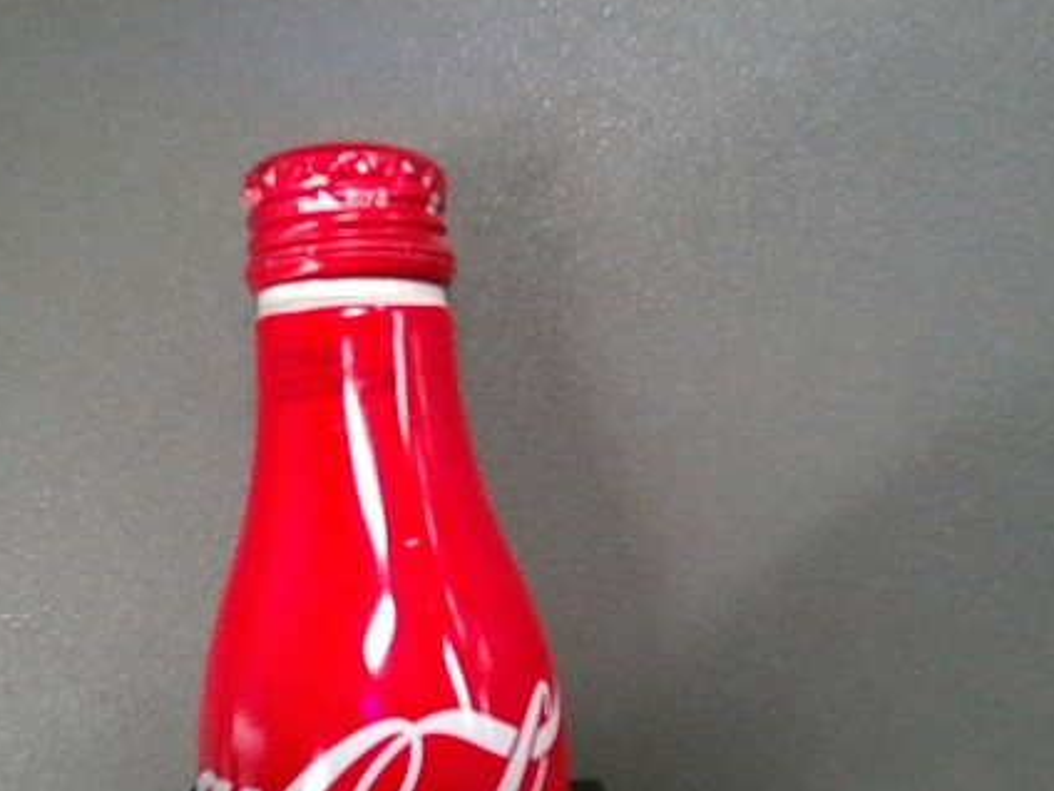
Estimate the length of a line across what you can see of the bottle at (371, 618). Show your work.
True size: about 3.8 cm
Edge pixels: (217, 618), (535, 618)
Size in pixels = 535 - 217 = 318 px
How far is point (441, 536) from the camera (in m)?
0.111
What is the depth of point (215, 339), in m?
0.161
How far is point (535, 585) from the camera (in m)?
0.160
